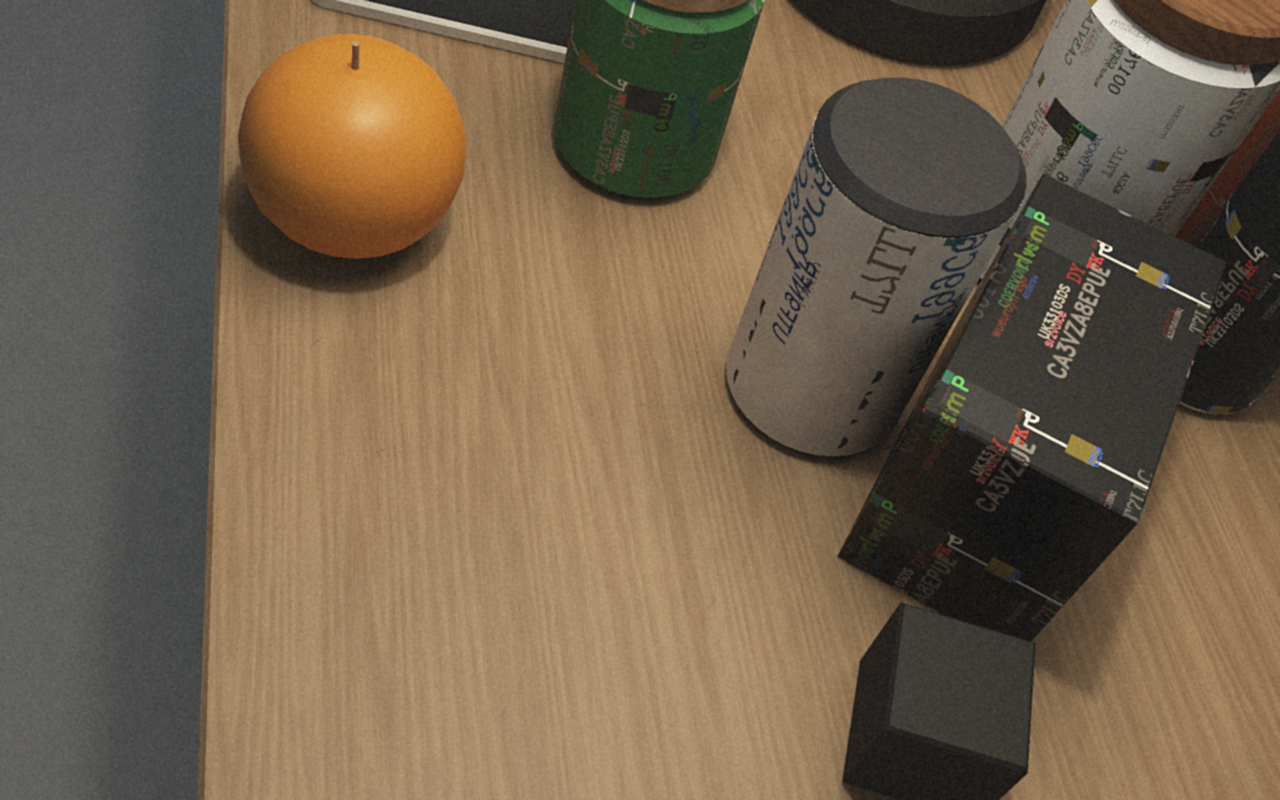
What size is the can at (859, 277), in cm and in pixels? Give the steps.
Real size ≈ 13.2 cm
Endpoints: (777, 442), (953, 90)
Apparent size = sqrt((953 - 777)^2 + (442 - 90)^2) = 394 px
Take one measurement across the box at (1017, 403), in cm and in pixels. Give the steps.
Real size ≈ 6.9 cm
Endpoints: (937, 362), (1154, 474)
Apparent size = sqrt((1154 - 937)^2 + (474 - 362)^2) = 244 px
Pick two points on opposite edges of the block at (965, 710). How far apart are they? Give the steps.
Real size ≈ 5.3 cm
Endpoints: (855, 694), (1030, 720)
Apparent size = sqrt((1030 - 855)^2 + (720 - 694)^2) = 177 px
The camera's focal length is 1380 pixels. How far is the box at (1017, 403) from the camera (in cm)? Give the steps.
Distance from the camera = focal length * real size / apparent size = 1380 * 6.9 / 244 = 39.0 cm
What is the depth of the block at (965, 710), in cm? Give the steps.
Distance from the camera = focal length * real size / apparent size = 1380 * 5.3 / 177 = 41.3 cm
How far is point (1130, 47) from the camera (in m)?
0.448
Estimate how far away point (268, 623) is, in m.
0.411
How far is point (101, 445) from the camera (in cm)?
143.5
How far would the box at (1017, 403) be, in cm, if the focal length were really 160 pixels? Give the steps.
Distance from the camera = focal length * real size / apparent size = 160 * 6.9 / 244 = 4.5 cm
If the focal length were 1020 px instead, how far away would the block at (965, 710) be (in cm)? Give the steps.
Distance from the camera = focal length * real size / apparent size = 1020 * 5.3 / 177 = 30.5 cm
